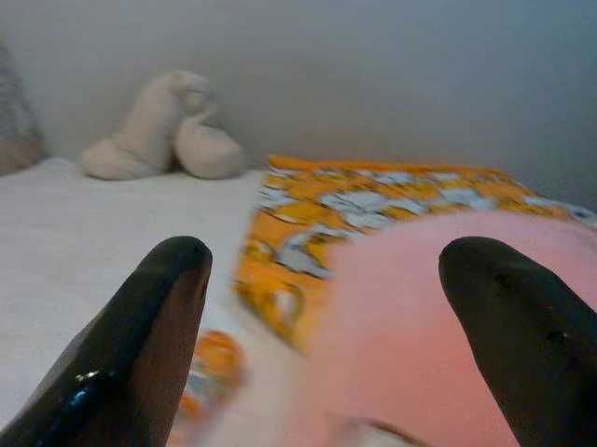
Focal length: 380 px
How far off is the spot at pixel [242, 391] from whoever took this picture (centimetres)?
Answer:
35.1
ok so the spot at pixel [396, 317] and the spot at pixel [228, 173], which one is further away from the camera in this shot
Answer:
spot at pixel [228, 173]
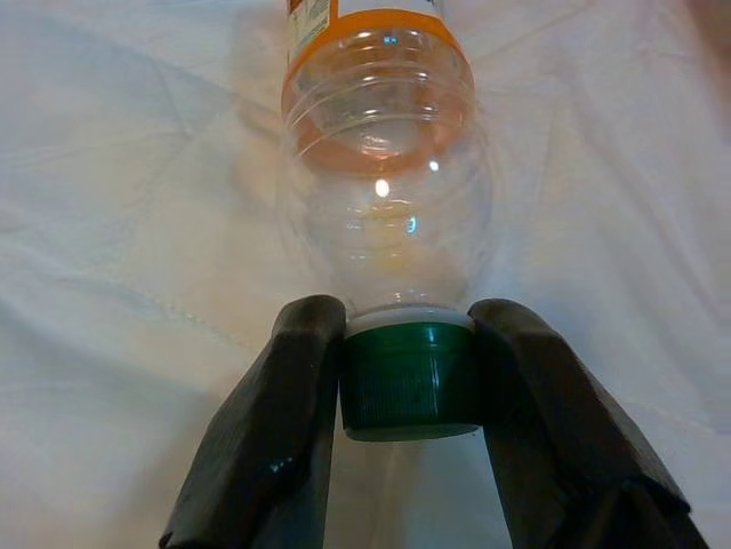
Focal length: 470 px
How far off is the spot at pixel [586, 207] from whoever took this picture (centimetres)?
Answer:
14.2
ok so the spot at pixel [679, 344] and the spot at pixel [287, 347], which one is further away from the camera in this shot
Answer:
spot at pixel [679, 344]
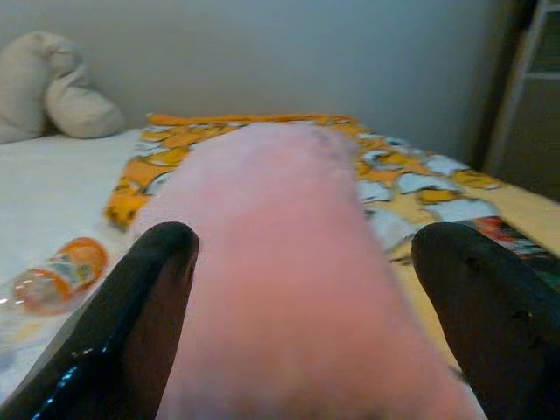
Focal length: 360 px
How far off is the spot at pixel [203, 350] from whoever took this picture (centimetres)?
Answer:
19.0
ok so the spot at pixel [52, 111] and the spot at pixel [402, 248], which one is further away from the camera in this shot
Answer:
spot at pixel [52, 111]
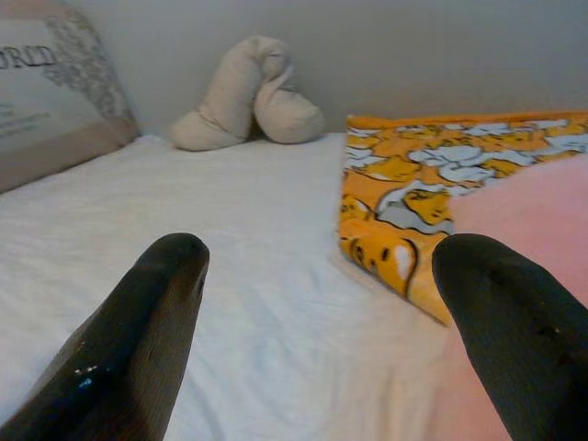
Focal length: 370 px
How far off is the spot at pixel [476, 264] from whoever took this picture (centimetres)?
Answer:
8.4
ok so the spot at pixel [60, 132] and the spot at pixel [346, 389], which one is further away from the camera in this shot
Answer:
spot at pixel [60, 132]
